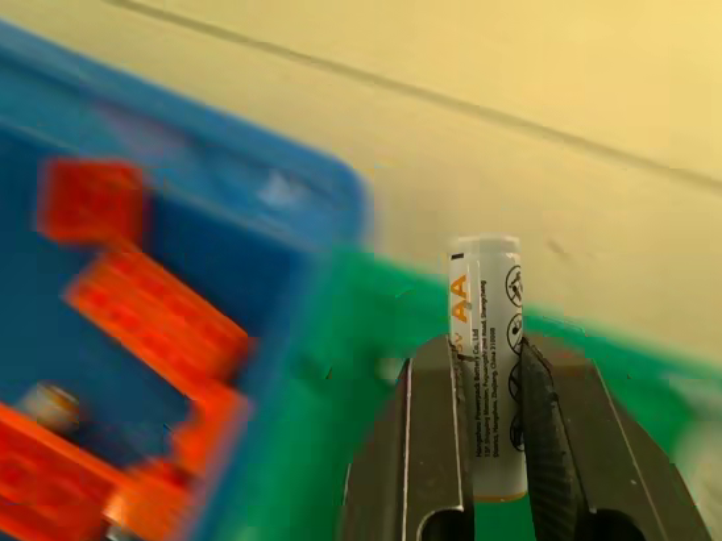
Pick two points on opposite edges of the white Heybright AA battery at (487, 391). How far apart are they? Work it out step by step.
Physical size: about 4.5 cm
Opposite edges: (484, 236), (490, 500)
Size in the image = sqrt((490 - 484)^2 + (500 - 236)^2) = 264 px
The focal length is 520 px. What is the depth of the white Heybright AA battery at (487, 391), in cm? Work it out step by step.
Distance = focal length * physical size / size in the image = 520 * 4.5 / 264 = 8.9 cm
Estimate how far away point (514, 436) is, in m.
0.088
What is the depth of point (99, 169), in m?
0.181
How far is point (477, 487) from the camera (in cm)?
8.6
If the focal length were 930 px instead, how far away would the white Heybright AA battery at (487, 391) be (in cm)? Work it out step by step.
Distance = focal length * physical size / size in the image = 930 * 4.5 / 264 = 15.9 cm
